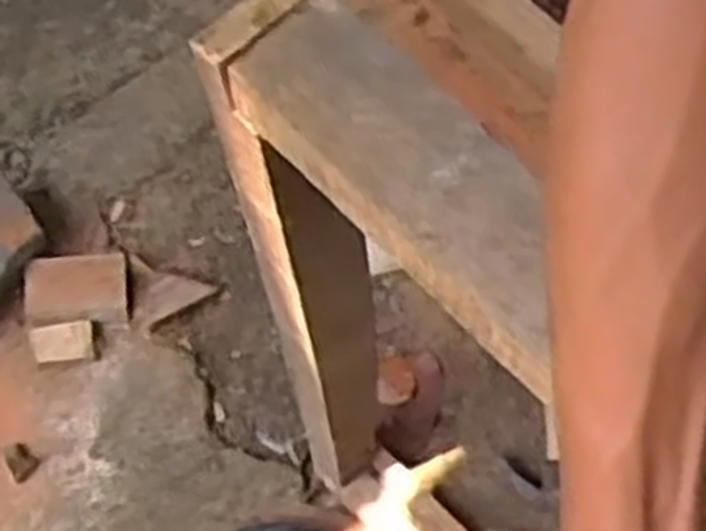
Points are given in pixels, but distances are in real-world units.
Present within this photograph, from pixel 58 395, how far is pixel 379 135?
2.455ft

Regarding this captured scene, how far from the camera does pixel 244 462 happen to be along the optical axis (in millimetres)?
1132

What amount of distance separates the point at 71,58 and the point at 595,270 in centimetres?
102.4

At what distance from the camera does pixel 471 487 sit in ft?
3.701

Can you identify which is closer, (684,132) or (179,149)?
(684,132)

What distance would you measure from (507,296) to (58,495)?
76.6cm

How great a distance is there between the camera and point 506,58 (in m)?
1.205

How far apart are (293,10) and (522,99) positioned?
736mm

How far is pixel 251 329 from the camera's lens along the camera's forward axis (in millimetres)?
1203

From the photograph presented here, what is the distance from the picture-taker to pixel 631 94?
1.112 ft

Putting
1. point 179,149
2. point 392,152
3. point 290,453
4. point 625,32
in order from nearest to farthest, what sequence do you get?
point 625,32 < point 392,152 < point 290,453 < point 179,149

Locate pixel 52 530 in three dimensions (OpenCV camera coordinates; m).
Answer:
(-0.276, 0.243, 1.102)

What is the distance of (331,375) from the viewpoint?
82.3 centimetres

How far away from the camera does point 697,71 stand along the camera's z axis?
1.086ft

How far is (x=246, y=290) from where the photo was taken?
1.221 meters

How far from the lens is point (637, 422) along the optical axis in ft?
1.239

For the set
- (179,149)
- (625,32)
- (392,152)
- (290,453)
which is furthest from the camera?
(179,149)

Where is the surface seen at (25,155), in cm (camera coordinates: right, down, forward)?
(-34.5, -11.6, 127.0)

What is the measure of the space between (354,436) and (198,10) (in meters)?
0.582

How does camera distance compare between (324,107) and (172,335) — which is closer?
(324,107)

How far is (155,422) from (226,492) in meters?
0.099

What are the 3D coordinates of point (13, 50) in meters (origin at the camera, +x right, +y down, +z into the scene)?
(-0.361, -0.228, 1.283)
